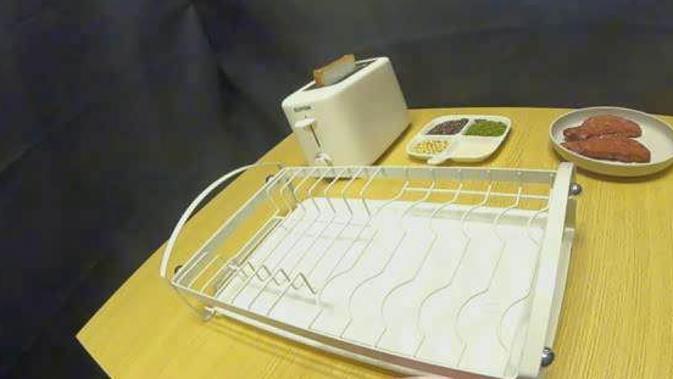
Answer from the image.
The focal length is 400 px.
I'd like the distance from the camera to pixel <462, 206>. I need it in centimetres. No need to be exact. 46 centimetres.
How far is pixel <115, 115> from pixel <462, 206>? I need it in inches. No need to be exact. 36 inches.
